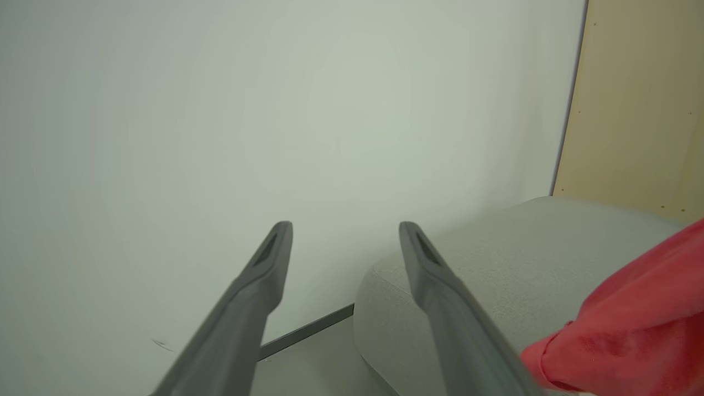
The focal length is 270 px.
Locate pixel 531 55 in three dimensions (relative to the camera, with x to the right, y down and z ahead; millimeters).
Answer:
(893, -713, 1304)

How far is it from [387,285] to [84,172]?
64.5 centimetres

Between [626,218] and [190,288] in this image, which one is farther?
[626,218]

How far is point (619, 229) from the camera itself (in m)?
0.76

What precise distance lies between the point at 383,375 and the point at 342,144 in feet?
1.97

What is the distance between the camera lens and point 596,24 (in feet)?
4.11

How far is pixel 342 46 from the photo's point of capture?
0.73 metres

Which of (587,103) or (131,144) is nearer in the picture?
(131,144)

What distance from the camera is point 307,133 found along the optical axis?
2.410ft

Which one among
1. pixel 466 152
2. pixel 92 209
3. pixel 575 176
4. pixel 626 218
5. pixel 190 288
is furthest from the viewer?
pixel 575 176

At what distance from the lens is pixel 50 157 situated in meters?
0.46

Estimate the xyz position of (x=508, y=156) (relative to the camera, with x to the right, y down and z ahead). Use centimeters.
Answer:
(82.1, -21.9, 141.1)

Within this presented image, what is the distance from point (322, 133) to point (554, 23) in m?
1.49

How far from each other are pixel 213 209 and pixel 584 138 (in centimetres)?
182.0

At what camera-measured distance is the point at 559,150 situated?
169.6 centimetres

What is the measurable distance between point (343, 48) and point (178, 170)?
20.50 inches

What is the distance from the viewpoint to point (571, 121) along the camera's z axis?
4.846ft

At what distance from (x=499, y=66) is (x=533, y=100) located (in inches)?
16.77

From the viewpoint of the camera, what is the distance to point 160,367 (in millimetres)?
640

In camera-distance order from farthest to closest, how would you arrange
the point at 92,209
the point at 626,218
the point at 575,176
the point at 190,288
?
the point at 575,176 → the point at 626,218 → the point at 190,288 → the point at 92,209

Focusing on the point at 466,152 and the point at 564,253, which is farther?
the point at 466,152

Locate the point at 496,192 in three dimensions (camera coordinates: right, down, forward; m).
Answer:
(0.764, -0.030, 1.426)

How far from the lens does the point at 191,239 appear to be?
629 mm
